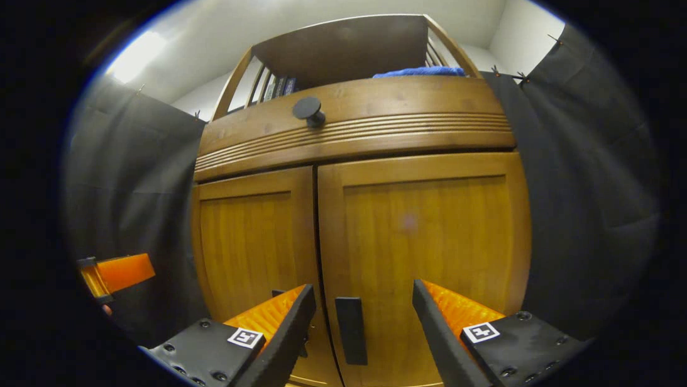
Estimate depth: the shoe cabinet near (357, 156).
257 millimetres.
Depth to the spot at pixel (286, 141), please.
It's 288 millimetres away.
Which lies at the greater depth: the spot at pixel (437, 61) or the spot at pixel (230, 129)?
The spot at pixel (437, 61) is the more distant one.
How far away from the viewer does the spot at pixel (318, 113) sit?
260 millimetres from the camera.
Estimate the extra distance from the camera to the spot at pixel (220, 114) compared with the spot at pixel (506, 296).
Roughly 276 millimetres.
Estimate how far from the lens the spot at pixel (319, 232) is.
252 millimetres from the camera.
